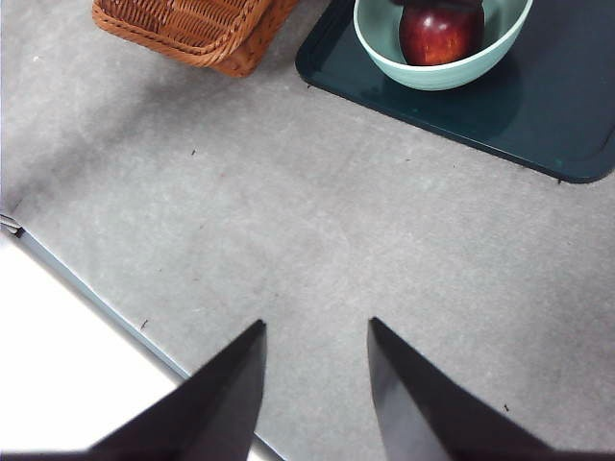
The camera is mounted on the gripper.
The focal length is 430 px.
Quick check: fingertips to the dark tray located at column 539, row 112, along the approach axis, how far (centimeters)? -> Around 21 centimeters forward.
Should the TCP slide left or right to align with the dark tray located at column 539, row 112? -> Right, that's it.
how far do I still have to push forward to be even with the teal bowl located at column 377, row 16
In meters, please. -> 0.27 meters or so.
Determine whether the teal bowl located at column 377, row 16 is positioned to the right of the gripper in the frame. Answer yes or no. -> yes
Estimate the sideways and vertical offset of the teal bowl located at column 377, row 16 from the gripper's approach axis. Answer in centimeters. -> It's 5 centimeters right and 10 centimeters up in the gripper's frame.
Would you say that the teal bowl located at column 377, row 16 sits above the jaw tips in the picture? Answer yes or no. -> Yes.
